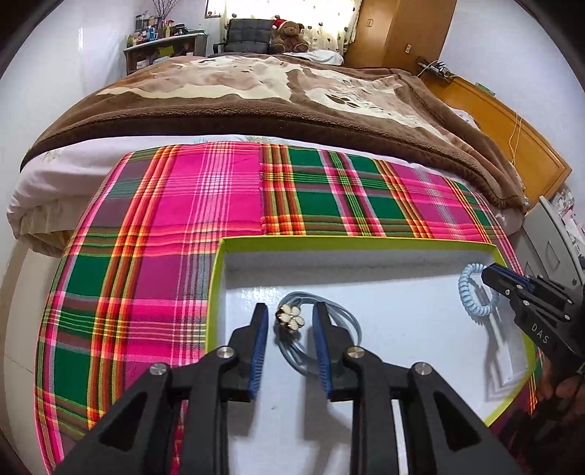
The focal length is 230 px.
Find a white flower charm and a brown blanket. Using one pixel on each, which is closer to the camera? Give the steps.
White flower charm: pixel (289, 317), depth ≈ 12.0 cm
Brown blanket: pixel (374, 111), depth ≈ 65.2 cm
Compare the depths: 12.0 < 65.2
Closer to the camera: white flower charm
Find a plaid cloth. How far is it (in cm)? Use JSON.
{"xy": [127, 304], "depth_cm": 11.9}
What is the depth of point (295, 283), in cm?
14.7
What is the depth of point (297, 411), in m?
0.101
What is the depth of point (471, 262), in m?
0.180
